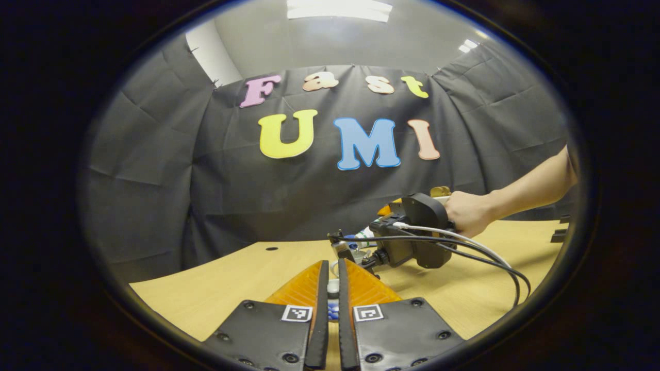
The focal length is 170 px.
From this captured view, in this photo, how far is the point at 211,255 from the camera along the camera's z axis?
2.365ft

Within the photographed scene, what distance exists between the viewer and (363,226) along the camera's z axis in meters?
0.824

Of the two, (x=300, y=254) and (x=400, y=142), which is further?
(x=400, y=142)

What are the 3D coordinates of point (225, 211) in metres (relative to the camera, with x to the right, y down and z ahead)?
(-0.615, 0.137, 0.787)

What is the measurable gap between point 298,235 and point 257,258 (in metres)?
0.301

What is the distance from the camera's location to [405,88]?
90.9cm

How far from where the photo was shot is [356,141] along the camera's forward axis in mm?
850

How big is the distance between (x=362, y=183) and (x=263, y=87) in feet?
3.360

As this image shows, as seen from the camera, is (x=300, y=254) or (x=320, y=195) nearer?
(x=300, y=254)

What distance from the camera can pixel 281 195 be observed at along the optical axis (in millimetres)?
819

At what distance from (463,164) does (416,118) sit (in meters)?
0.462

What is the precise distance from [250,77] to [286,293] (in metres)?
1.490

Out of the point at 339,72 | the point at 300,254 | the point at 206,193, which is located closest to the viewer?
the point at 300,254

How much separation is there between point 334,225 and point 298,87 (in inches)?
40.19

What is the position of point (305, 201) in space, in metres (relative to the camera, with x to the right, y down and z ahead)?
(-0.142, 0.069, 0.824)

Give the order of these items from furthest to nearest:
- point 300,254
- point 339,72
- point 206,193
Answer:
point 339,72 → point 206,193 → point 300,254

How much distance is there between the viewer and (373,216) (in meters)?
0.827

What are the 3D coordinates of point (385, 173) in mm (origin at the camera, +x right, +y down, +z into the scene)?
(274, -94, 844)

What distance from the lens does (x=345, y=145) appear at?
2.780 ft

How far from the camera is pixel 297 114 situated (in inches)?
33.97

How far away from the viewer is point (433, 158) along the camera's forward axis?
859 millimetres

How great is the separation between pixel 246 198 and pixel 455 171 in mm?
1243
